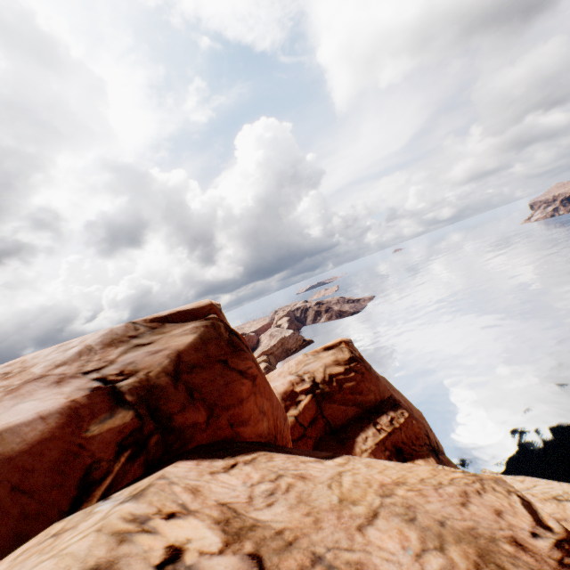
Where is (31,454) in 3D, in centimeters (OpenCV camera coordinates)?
(-443, 297, 498)

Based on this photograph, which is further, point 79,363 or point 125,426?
point 79,363

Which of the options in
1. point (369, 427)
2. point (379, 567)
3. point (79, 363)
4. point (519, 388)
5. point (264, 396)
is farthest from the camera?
point (519, 388)

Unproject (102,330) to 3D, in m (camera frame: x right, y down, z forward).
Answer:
(-6.03, 1.52, 9.44)

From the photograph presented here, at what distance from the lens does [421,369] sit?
2239 inches

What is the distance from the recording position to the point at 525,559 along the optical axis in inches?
179

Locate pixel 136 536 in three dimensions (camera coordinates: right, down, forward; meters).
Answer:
(-1.93, 3.27, 3.71)

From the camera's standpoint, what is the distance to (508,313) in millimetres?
65500

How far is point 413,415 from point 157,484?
22.3m

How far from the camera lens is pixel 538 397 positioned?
125ft

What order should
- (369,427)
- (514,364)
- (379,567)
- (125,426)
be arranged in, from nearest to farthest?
(379,567)
(125,426)
(369,427)
(514,364)

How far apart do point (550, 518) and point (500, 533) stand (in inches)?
69.9

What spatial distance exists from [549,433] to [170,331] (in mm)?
43462

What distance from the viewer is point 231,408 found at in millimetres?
8031

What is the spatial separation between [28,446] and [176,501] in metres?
2.93

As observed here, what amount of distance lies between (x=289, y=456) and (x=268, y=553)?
3193 mm

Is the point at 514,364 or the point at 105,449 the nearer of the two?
the point at 105,449

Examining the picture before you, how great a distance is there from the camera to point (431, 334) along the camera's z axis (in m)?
71.2

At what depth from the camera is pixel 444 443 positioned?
36625mm

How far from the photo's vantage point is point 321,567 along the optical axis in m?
3.86

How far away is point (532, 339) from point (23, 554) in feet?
225

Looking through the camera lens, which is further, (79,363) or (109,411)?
(79,363)

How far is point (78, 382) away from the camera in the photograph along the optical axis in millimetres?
7086
